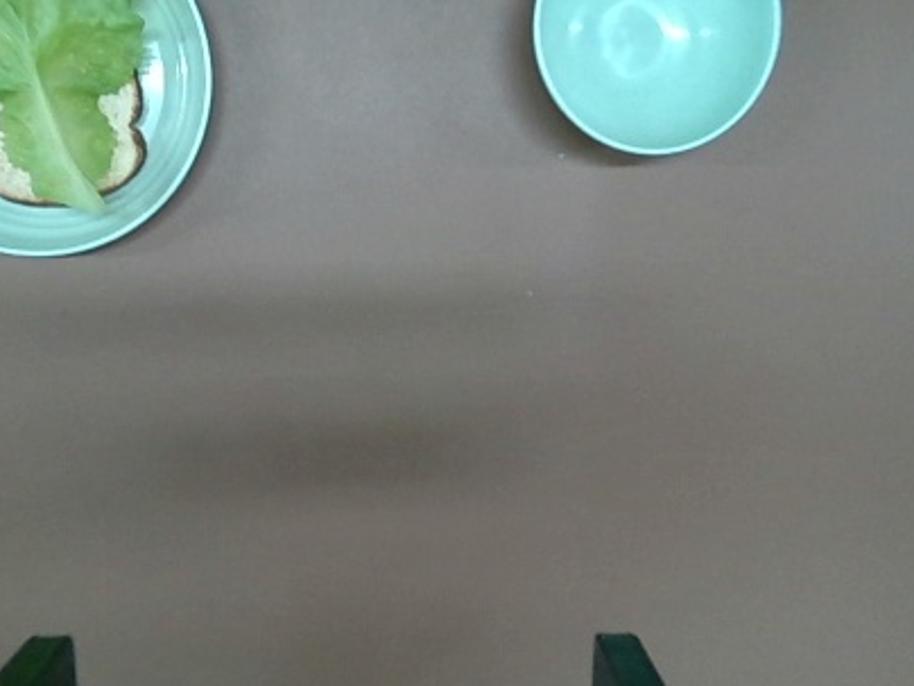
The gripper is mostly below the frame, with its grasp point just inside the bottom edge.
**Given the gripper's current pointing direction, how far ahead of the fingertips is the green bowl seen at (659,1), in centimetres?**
35.4 centimetres.

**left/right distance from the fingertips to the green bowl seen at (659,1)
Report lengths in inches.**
Right 6.4 inches.

